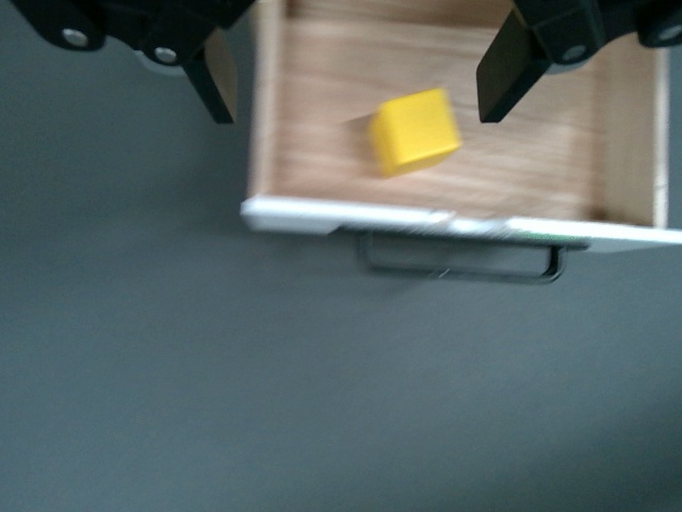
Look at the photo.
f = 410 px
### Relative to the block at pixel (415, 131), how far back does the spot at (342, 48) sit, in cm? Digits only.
6.1

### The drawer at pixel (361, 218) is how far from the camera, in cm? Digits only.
28.1

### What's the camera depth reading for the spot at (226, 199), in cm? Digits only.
44.8

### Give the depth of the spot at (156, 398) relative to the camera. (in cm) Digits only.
41.0

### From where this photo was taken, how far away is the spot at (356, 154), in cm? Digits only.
34.9

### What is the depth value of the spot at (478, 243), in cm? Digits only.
46.1

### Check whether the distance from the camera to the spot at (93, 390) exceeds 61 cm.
No.

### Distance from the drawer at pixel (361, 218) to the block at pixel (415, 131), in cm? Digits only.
7.8

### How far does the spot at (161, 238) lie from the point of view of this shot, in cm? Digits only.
43.6

